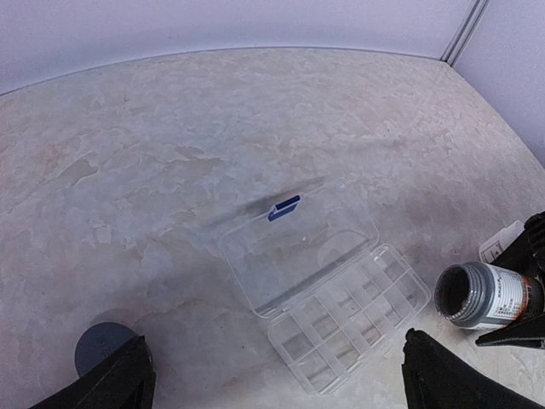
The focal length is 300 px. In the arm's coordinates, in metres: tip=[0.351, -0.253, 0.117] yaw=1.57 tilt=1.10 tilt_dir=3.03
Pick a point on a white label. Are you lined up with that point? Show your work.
White label: at (509, 302)
Going straight down, the gripper lands at: (243, 374)
Offset right in the picture ≈ 0.184 m
Offset up in the picture ≈ 0.023 m
Picture right, in the arm's axes = (cos(yaw), sin(yaw)) = (cos(1.57), sin(1.57)) = (0.001, 1.000)
Picture up, in the arm's axes = (-sin(yaw), cos(yaw)) = (-1.000, 0.001)
Move = offset right × picture right + offset up × picture up = 0.184 × (0.001, 1.000) + 0.023 × (-1.000, 0.001) = (-0.023, 0.184) m
New position = tip + move = (0.351, -0.253) + (-0.023, 0.184) = (0.328, -0.069) m
Length of the move = √((-0.023)² + 0.184²) = 0.185 m
Lined up (within 0.02 m)? 0.185 ≥ 0.02, so no
